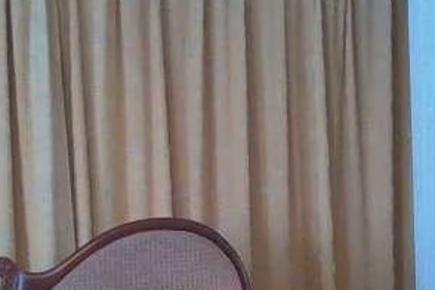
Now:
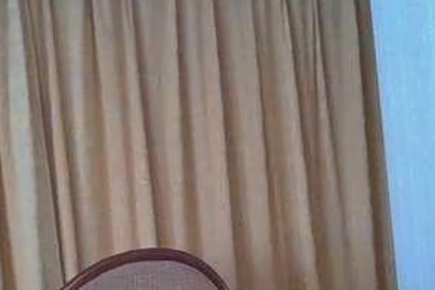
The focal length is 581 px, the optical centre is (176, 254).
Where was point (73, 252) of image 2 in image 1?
[87, 217]
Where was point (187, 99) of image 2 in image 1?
[210, 67]
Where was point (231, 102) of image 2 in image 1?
[255, 72]
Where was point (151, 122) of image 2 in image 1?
[172, 88]
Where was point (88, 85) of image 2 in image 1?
[109, 47]
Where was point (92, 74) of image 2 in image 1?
[114, 37]
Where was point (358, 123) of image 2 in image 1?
[385, 100]
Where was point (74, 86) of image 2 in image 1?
[96, 48]
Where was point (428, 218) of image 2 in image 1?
out of view
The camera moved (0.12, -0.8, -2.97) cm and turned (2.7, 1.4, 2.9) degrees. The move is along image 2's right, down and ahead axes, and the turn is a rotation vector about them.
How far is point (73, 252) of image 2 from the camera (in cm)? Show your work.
Match in image 1: (87, 217)
Lens distortion: small
Without the rotation = (87, 217) rotated by (-2.7, -1.4, -2.9) degrees = (72, 249)
Shift in y = 249 - 252 = -3 px, too small to triangulate
Estimated depth ≈ 242.2 cm
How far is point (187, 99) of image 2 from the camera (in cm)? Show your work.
Match in image 1: (210, 67)
Lens distortion: small
Without the rotation = (210, 67) rotated by (-2.7, -1.4, -2.9) degrees = (187, 96)
Shift in y = 96 - 99 = -3 px, too small to triangulate
Estimated depth ≈ 256.5 cm
